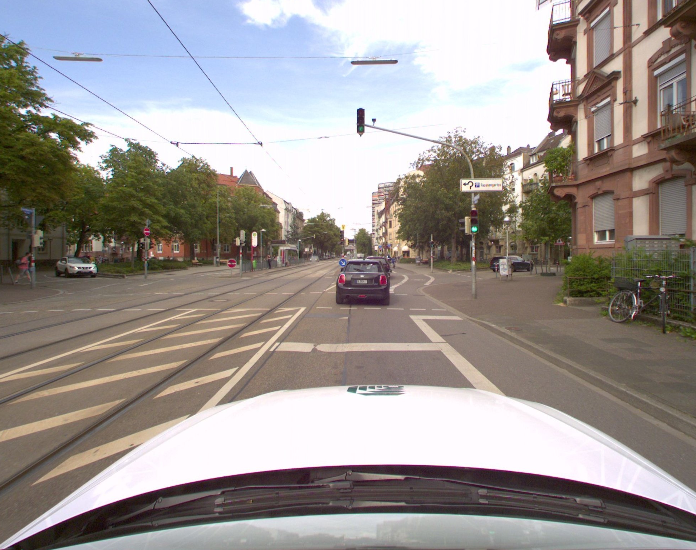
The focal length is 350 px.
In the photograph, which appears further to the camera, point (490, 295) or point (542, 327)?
point (490, 295)

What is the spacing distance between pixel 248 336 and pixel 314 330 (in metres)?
1.27

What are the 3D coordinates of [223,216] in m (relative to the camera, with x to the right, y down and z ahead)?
(-17.79, -8.38, 50.98)

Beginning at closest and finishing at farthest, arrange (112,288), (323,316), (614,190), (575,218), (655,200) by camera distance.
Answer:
(323,316), (655,200), (614,190), (575,218), (112,288)

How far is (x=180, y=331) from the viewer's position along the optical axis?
7409 millimetres

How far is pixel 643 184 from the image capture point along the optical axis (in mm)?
11515

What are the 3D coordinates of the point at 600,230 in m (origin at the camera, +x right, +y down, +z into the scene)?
(10.71, -1.87, 13.89)

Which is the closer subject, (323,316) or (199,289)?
(323,316)

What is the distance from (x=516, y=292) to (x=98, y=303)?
48.4 feet

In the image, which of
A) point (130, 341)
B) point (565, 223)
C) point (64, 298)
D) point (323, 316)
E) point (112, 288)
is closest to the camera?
point (130, 341)

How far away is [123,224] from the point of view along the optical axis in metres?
32.4

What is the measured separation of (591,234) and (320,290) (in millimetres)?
11905

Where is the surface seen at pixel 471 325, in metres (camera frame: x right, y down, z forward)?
(2.84, 1.12, 7.80)

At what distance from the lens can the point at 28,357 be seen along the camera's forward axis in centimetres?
575

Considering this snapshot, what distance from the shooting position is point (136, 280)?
2377cm

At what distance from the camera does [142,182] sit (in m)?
33.8

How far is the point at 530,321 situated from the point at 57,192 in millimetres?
28924

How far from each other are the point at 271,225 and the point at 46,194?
53205 mm

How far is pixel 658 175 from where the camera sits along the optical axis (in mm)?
10865

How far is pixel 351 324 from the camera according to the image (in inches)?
307

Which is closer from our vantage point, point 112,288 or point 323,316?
point 323,316

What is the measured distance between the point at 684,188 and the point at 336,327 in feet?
39.0

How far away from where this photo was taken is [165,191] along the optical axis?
40585mm
